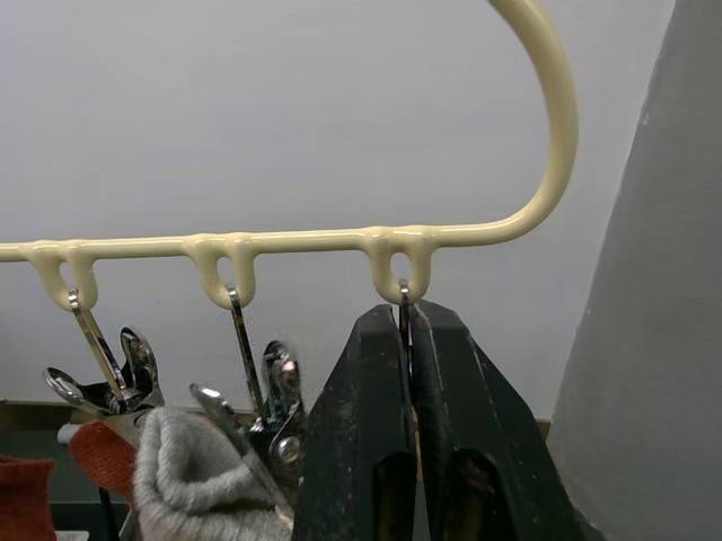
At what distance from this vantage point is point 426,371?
3.00 inches

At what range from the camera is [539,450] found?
61mm

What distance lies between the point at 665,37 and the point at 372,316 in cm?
84.4

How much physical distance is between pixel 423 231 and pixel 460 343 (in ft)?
0.109

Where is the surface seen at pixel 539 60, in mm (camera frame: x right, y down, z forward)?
(32, -38, 79)

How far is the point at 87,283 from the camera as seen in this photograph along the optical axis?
0.127m

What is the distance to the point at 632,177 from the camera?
29.70 inches

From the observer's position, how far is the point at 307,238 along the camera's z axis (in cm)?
11.0

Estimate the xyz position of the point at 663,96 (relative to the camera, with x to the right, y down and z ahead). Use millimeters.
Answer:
(481, -274, 689)

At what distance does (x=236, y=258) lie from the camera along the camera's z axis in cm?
11.3

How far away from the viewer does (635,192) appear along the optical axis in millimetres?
750

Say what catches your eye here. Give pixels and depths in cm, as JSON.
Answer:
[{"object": "end clip", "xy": [403, 302], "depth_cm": 10.0}]

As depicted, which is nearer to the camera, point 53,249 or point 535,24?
point 535,24

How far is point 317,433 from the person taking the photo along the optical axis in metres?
0.064

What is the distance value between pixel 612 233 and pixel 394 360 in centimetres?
86.2
